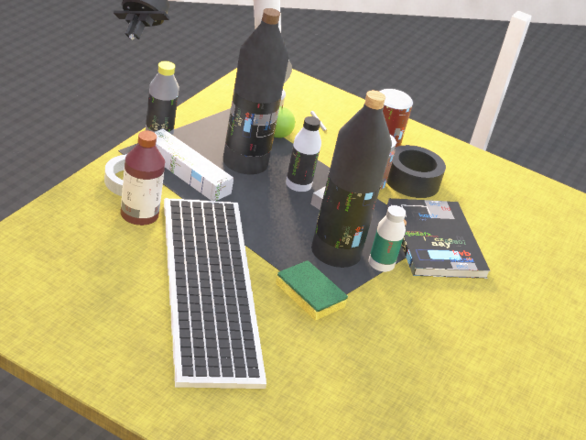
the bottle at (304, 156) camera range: 1.79 m
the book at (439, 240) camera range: 1.76 m
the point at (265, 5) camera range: 1.90 m
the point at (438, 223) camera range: 1.80 m
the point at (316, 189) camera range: 1.85 m
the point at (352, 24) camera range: 4.32 m
